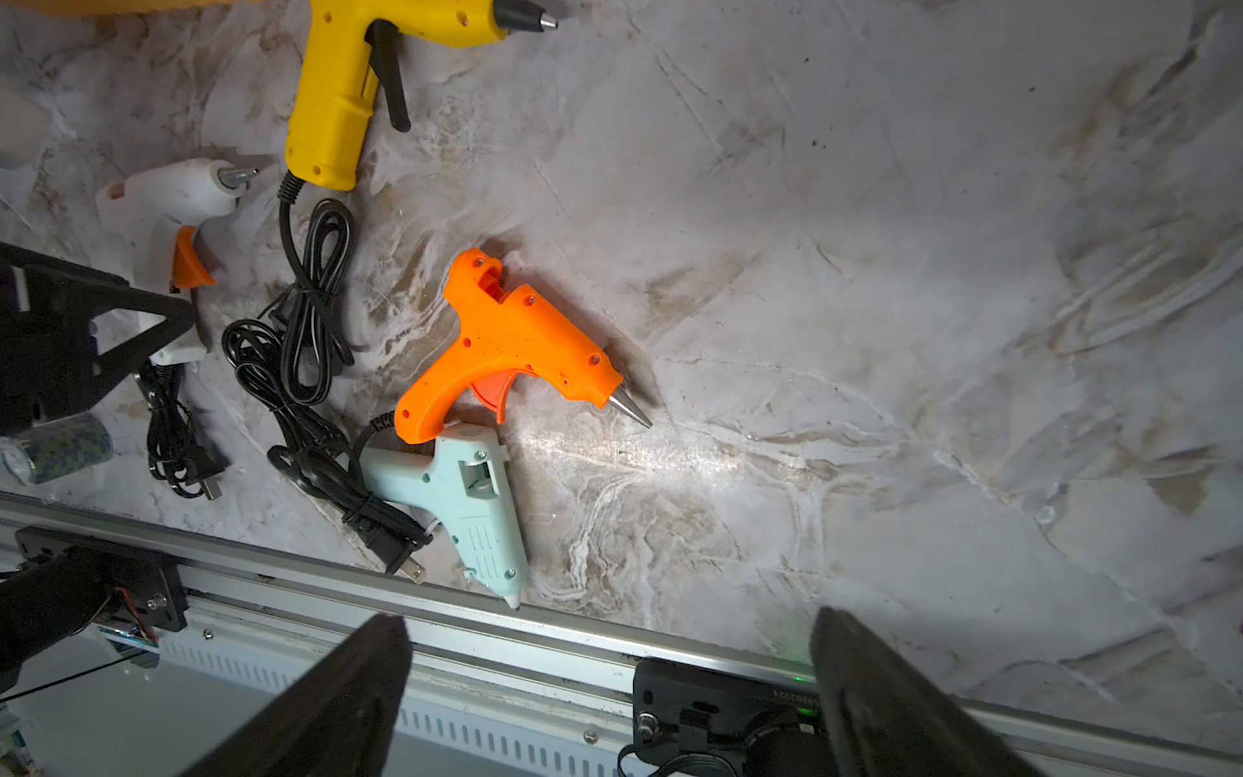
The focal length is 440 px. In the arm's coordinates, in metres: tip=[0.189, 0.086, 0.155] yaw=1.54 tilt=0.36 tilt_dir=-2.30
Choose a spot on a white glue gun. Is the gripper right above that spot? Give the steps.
White glue gun: pixel (157, 206)
Where the gripper would land: (690, 423)
Error right in the image: about -0.313 m
Error up in the image: about 0.105 m
Image right, in the arm's axes = (cos(yaw), sin(yaw)) = (cos(1.54), sin(1.54)) = (0.031, 1.000)
Image up, in the arm's axes = (-sin(yaw), cos(yaw)) = (-1.000, 0.031)
Move = error right * image right + error up * image up = -0.313 * (0.031, 1.000) + 0.105 * (-1.000, 0.031) = (-0.115, -0.310) m
New position = tip + move = (0.189, 0.086) + (-0.115, -0.310) = (0.074, -0.224) m
Distance to move = sqrt((-0.115)^2 + (-0.310)^2) = 0.331 m
Lined up (within 0.02 m)? 0.331 >= 0.02, so no
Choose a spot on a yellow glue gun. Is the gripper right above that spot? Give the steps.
Yellow glue gun: pixel (356, 28)
Where the gripper would land: (690, 423)
Error right in the image: about -0.158 m
Error up in the image: about 0.173 m
Image right, in the arm's axes = (cos(yaw), sin(yaw)) = (cos(1.54), sin(1.54)) = (0.031, 1.000)
Image up, in the arm's axes = (-sin(yaw), cos(yaw)) = (-1.000, 0.031)
Move = error right * image right + error up * image up = -0.158 * (0.031, 1.000) + 0.173 * (-1.000, 0.031) = (-0.178, -0.153) m
New position = tip + move = (0.189, 0.086) + (-0.178, -0.153) = (0.011, -0.067) m
Distance to move = sqrt((-0.178)^2 + (-0.153)^2) = 0.235 m
Lined up (within 0.02 m)? 0.235 >= 0.02, so no
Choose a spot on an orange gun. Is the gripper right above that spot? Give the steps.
Orange gun: pixel (515, 338)
Where the gripper would land: (690, 423)
Error right in the image: about -0.086 m
Error up in the image: about 0.041 m
Image right, in the arm's axes = (cos(yaw), sin(yaw)) = (cos(1.54), sin(1.54)) = (0.031, 1.000)
Image up, in the arm's axes = (-sin(yaw), cos(yaw)) = (-1.000, 0.031)
Move = error right * image right + error up * image up = -0.086 * (0.031, 1.000) + 0.041 * (-1.000, 0.031) = (-0.044, -0.085) m
New position = tip + move = (0.189, 0.086) + (-0.044, -0.085) = (0.145, 0.001) m
Distance to move = sqrt((-0.044)^2 + (-0.085)^2) = 0.096 m
Lined up (within 0.02 m)? 0.096 >= 0.02, so no
